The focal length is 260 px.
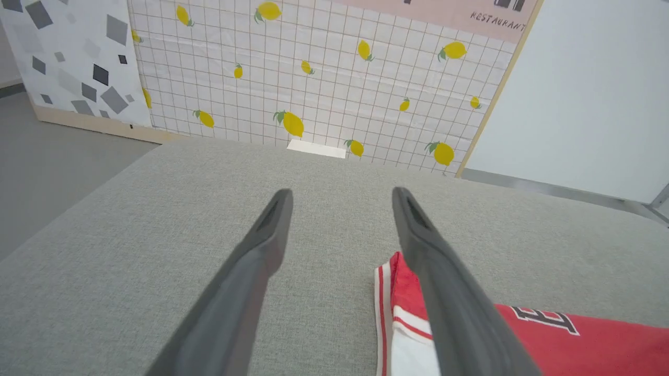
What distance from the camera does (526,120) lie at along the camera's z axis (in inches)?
41.36

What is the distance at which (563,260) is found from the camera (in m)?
0.326

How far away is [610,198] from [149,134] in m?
2.209

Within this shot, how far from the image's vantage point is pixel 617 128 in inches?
40.60

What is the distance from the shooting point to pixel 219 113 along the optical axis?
3.174ft

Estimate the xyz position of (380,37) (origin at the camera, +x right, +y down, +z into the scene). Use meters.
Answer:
(0.147, -0.443, 0.785)

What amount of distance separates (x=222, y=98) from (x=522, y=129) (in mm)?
1233

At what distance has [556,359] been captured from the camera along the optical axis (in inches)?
8.49

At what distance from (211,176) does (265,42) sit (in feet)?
2.067

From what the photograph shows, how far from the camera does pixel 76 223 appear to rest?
0.276 meters

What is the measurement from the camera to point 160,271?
0.777 ft

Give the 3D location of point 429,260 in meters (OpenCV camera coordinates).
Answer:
(0.028, 0.024, 0.074)

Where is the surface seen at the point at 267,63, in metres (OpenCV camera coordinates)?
(-0.222, -0.391, 0.852)

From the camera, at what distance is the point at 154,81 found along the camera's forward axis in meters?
0.917

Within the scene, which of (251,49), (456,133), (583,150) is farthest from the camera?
(583,150)

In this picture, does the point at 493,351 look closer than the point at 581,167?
Yes

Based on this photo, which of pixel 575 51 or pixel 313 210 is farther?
pixel 575 51

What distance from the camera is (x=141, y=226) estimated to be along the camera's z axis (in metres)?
0.279

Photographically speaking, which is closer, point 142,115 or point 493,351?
point 493,351

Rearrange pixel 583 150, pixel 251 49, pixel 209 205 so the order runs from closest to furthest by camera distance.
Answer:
1. pixel 209 205
2. pixel 251 49
3. pixel 583 150

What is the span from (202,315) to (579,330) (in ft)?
1.157

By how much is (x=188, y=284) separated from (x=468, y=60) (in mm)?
933

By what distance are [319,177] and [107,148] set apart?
43.23 inches
